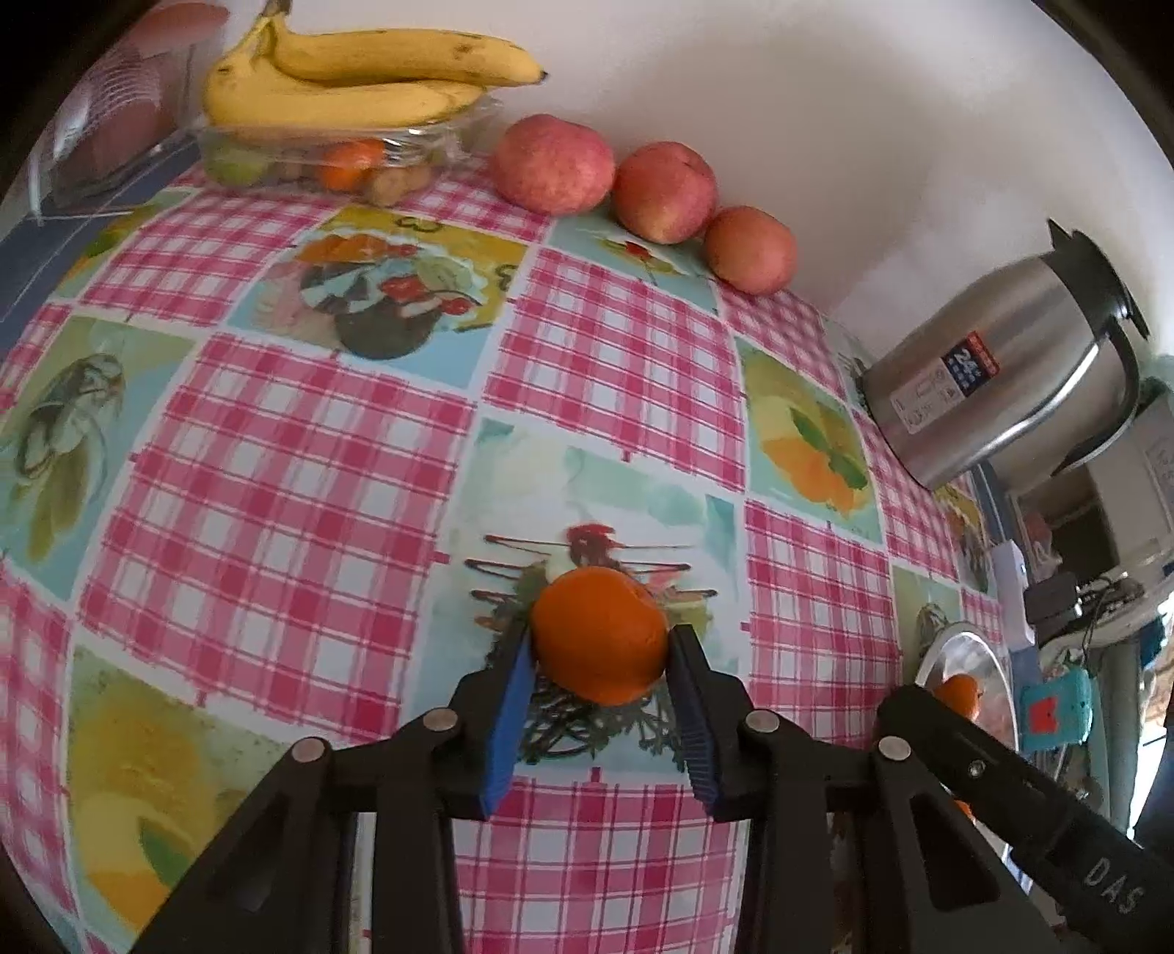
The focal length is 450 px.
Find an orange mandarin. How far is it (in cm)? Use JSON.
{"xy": [599, 635], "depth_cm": 10.9}
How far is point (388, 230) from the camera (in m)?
0.18
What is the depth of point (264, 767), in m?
0.09
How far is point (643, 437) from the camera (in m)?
0.19
